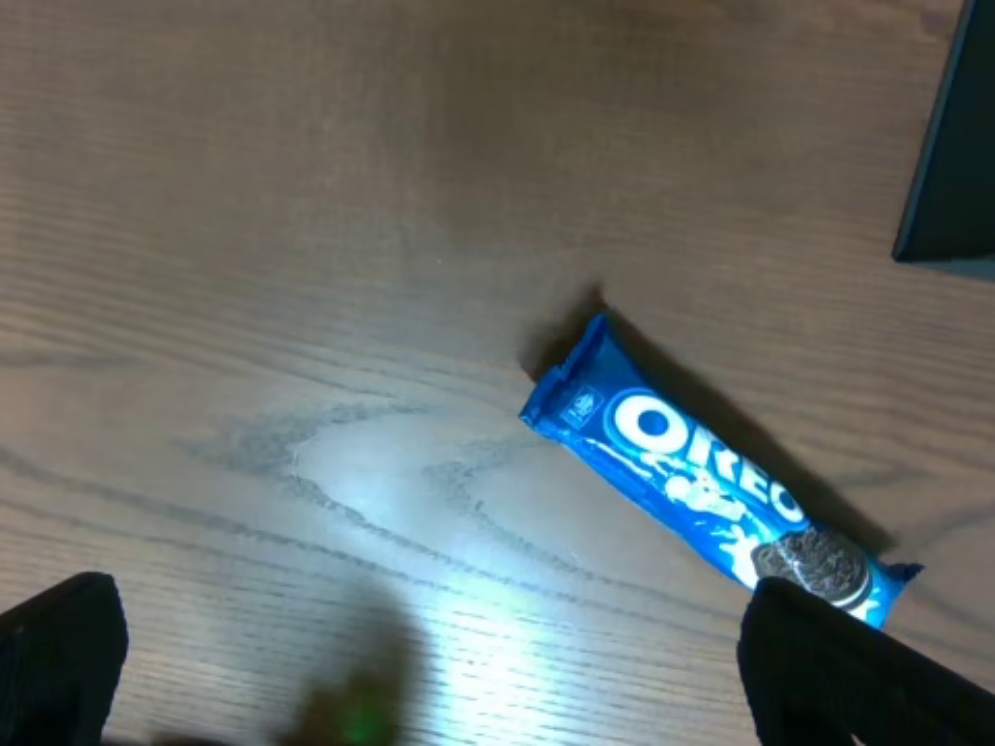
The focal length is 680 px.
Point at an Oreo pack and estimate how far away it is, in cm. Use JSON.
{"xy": [598, 411], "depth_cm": 26.7}
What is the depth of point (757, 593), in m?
0.09
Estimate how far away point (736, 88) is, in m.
0.28
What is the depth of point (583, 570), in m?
0.32
